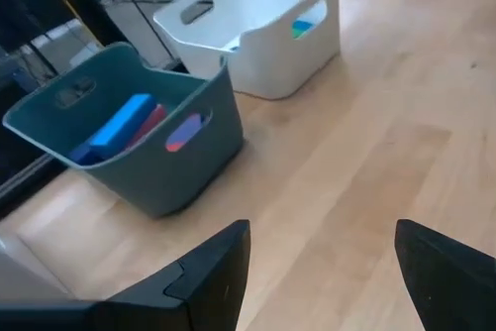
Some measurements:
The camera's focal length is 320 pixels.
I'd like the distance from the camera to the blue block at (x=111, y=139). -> About 0.286 m.
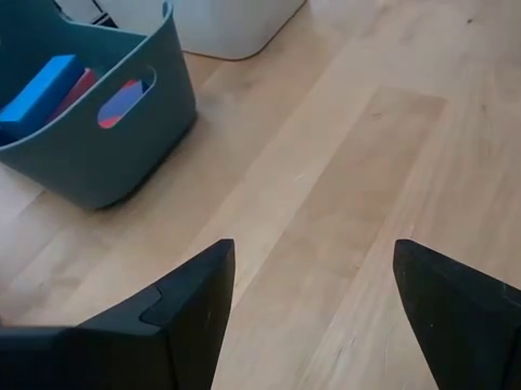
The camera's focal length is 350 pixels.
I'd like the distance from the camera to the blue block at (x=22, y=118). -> About 0.242 m.
